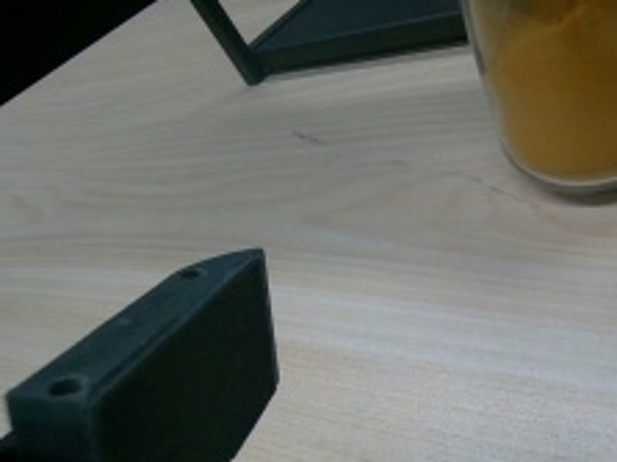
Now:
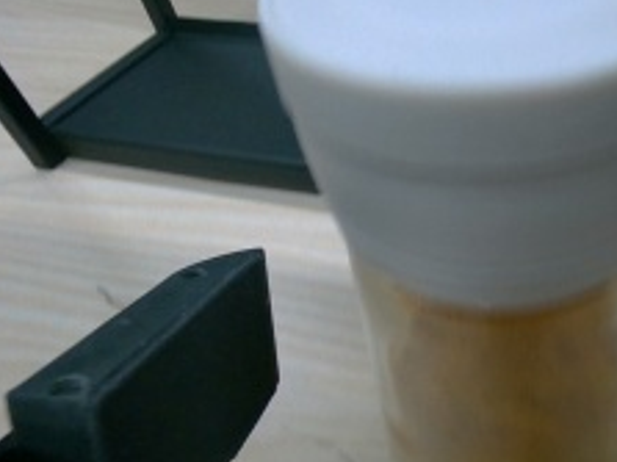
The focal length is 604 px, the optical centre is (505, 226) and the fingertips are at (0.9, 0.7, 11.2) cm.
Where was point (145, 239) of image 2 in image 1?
[323, 101]
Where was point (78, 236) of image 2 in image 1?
[278, 111]
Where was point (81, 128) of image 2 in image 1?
[276, 45]
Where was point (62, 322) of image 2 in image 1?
[273, 154]
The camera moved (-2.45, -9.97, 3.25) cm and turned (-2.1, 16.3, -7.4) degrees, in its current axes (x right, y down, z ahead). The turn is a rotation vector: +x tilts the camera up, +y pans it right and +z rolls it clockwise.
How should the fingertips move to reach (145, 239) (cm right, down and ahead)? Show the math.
Same point in image 1: (323, 101)
Lens distortion: small
Corrected for the turn = (323, 101) rotated by (2.1, -16.3, 7.4) degrees = (132, 21)
Shift in y = 21 - 239 = -218 px
Pixels from centre = 21 - 226 = -205 px
Depth = (focal length × move down - pixels from centre × move ahead) / shift = (604 × (-9.97) - (-205) × 3.25) / (-218) = (-6021.88 - (-666.25)) / (-218) = -5355.63 / (-218) = 24.6 cm
Right of the camera ≈ -14.9 cm
Down from the camera ≈ 0.5 cm
Offset = (right, down, depth) - fingertips = (-14.9, 0.5, 24.6) - (0.9, 0.7, 11.2) = (-15.8, -0.2, 13.4) cm
Between the fingers? no
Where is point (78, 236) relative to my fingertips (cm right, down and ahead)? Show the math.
Same point in image 1: (278, 111)
Lens distortion: small
Corrected for the turn = (278, 111) rotated by (2.1, -16.3, 7.4) degrees = (71, 21)
Shift in y = 21 - 236 = -215 px
Pixels from centre = 21 - 226 = -205 px
Depth = (focal length × move down - pixels from centre × move ahead) / shift = (604 × (-9.97) - (-205) × 3.25) / (-215) = (-6021.88 - (-666.25)) / (-215) = -5355.63 / (-215) = 24.9 cm
Right of the camera ≈ -17.8 cm
Down from the camera ≈ 0.4 cm
Offset = (right, down, depth) - fingertips = (-17.8, 0.4, 24.9) - (0.9, 0.7, 11.2) = (-18.7, -0.3, 13.7) cm
Between the fingers? no
